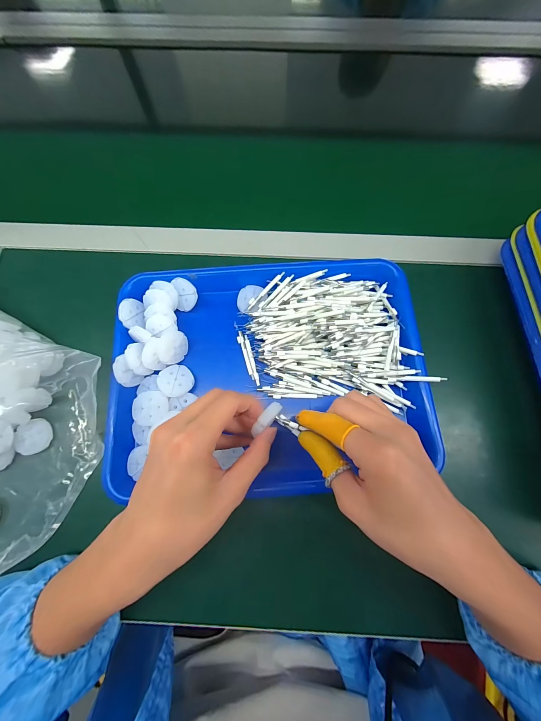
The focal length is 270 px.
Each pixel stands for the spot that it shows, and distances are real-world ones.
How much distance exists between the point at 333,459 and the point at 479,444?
19.6 centimetres

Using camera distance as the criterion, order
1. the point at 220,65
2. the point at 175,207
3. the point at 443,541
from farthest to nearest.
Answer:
the point at 220,65
the point at 175,207
the point at 443,541

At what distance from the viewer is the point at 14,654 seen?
0.185m

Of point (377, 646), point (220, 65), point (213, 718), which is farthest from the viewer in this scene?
point (220, 65)

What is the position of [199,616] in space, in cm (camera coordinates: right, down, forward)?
(-6.5, 23.4, 24.6)

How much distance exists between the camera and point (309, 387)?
293 mm

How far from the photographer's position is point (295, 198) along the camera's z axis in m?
0.769

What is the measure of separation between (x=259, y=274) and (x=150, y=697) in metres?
0.386

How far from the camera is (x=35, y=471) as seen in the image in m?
0.285

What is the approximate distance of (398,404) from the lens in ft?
0.945

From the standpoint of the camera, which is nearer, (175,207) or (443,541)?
(443,541)

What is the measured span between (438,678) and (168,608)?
0.926 ft

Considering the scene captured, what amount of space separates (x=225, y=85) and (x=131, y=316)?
2052mm

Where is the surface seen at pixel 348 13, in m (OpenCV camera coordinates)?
(0.280, -1.245, 0.966)

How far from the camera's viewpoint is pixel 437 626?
0.890 feet

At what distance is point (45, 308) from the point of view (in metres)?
0.364

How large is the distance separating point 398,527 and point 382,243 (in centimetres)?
33.0

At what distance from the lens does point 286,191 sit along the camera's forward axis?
75.5cm

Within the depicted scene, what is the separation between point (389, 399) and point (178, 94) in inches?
86.42

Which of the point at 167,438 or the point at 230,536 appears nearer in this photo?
the point at 167,438

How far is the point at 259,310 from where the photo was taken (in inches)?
12.18

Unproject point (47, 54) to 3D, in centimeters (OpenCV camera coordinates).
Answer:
(-92.2, -127.0, 111.6)

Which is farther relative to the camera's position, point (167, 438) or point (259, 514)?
point (259, 514)
